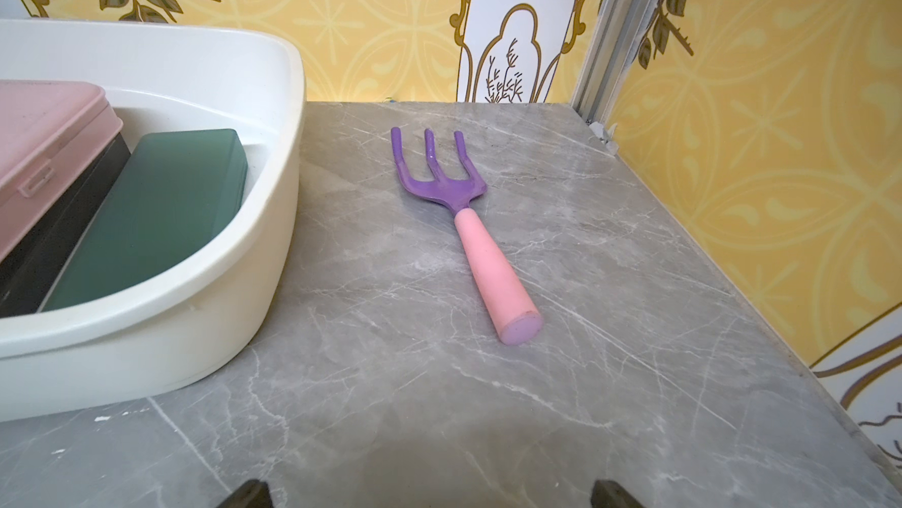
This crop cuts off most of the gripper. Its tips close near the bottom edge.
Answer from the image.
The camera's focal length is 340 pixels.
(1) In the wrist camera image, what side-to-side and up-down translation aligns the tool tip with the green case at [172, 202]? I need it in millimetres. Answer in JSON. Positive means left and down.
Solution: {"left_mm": 160, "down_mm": -44}
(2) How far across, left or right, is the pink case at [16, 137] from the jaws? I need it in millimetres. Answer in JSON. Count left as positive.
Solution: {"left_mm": 235}
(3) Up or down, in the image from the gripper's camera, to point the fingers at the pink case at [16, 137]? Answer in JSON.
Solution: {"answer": "up"}
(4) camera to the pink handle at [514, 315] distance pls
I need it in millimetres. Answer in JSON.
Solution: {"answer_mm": 191}
